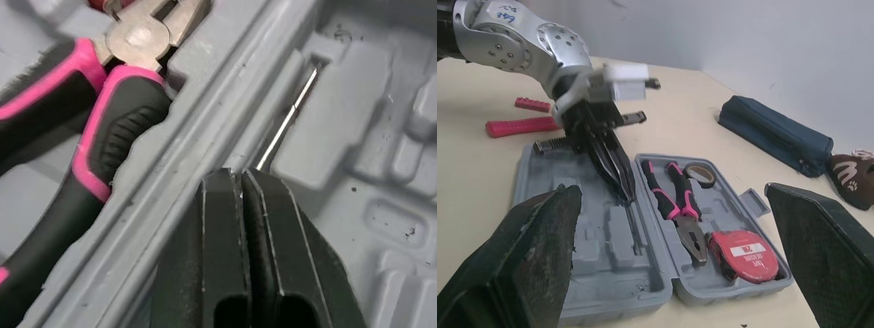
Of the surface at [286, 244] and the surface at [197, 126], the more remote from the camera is the surface at [197, 126].
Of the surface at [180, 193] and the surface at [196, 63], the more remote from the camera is the surface at [196, 63].
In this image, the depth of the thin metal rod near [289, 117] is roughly 12 cm.
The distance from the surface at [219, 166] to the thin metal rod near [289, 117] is 3 cm.
